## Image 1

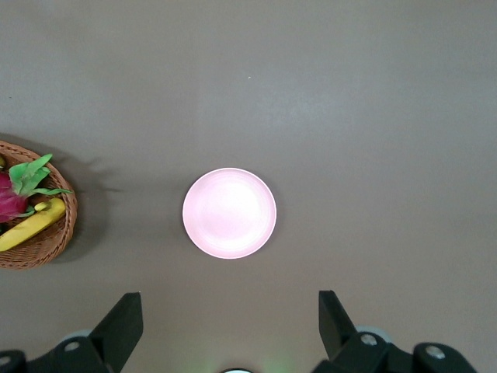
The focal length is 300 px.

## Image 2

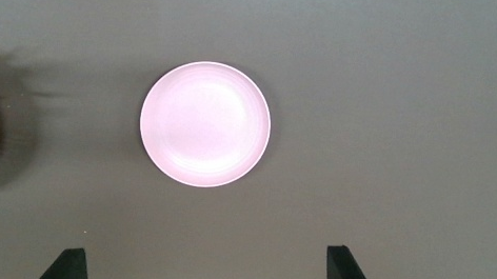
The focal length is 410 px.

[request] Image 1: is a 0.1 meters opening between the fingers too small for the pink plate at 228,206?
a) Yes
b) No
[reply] a
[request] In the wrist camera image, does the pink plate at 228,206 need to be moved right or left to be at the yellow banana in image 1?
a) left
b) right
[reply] a
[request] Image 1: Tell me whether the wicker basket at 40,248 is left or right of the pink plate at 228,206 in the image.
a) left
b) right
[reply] a
